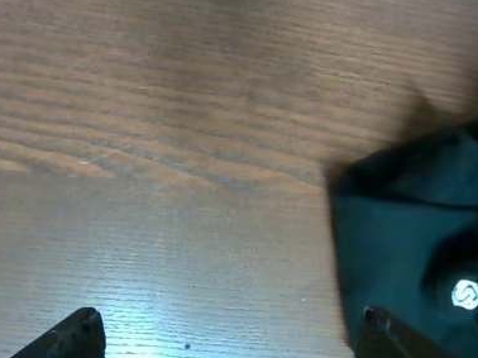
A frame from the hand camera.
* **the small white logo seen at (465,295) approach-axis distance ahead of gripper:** 14.1 cm
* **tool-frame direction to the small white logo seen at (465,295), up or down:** down
